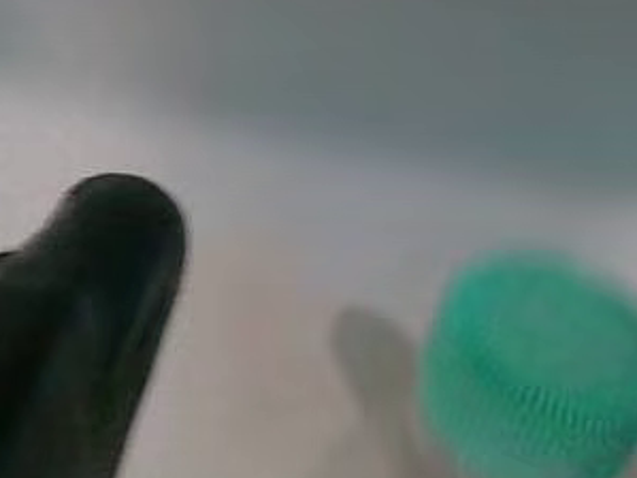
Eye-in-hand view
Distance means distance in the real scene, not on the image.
the spot at (28, 359) to the spot at (77, 417) straight line = 0.01 m
the spot at (28, 359) depth from viewpoint = 0.07 m
lens-to-spot at (122, 301) distance = 0.08 m
the spot at (9, 402) z distance from camera = 0.06 m
the spot at (77, 417) camera depth = 0.07 m
the spot at (84, 466) depth (from camera) = 0.08 m
